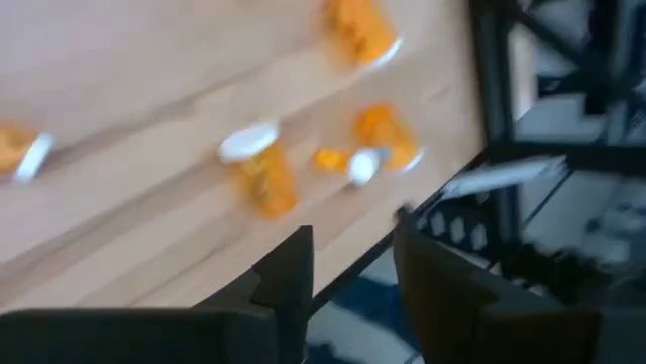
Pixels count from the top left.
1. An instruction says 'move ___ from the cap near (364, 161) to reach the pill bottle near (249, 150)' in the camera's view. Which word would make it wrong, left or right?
right
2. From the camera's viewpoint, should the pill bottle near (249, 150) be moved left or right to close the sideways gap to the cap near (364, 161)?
right
